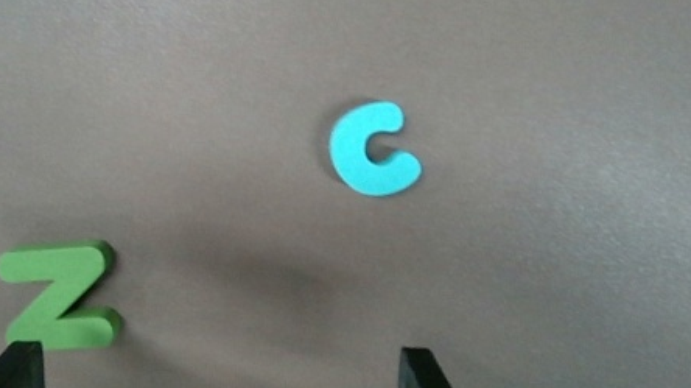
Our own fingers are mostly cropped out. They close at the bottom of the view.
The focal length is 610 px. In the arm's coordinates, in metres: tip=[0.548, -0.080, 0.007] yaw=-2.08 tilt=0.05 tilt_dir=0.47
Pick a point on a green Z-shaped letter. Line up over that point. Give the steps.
Green Z-shaped letter: at (73, 265)
Going straight down, the gripper lands at: (226, 355)
Gap right in the image ≈ -0.043 m
Gap up in the image ≈ 0.029 m
Image right, in the arm's axes = (cos(yaw), sin(yaw)) = (cos(-2.08), sin(-2.08)) = (-0.487, -0.873)
Image up, in the arm's axes = (-sin(yaw), cos(yaw)) = (0.873, -0.487)
Move = gap right · image right + gap up · image up = -0.043 · (-0.487, -0.873) + 0.029 · (0.873, -0.487) = (0.046, 0.023) m
Target = tip + move = (0.548, -0.080) + (0.046, 0.023) = (0.594, -0.057) m
Distance to move = √(0.046² + 0.023²) = 0.051 m
Lined up before the move (within 0.02 m)? 0.051 ≥ 0.02, so no
